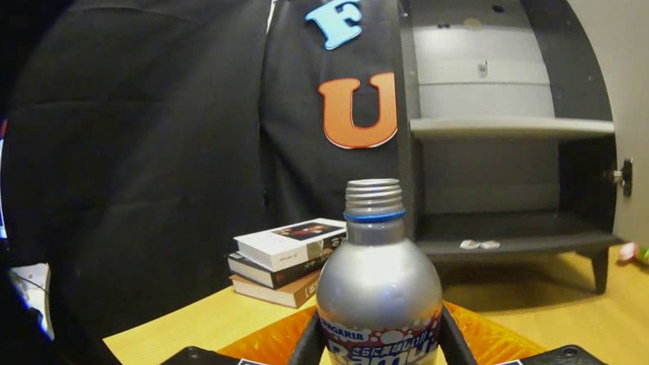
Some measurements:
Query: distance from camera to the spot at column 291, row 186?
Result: 926 millimeters.
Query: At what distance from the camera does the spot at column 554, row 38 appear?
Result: 315 millimeters.
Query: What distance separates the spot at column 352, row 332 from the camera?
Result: 92 millimeters.
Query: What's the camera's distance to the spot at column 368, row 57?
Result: 811 millimeters.
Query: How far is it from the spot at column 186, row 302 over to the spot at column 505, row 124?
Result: 979 millimeters.
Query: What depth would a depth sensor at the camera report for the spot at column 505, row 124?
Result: 262 millimeters.
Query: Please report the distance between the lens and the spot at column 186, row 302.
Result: 690 millimeters.
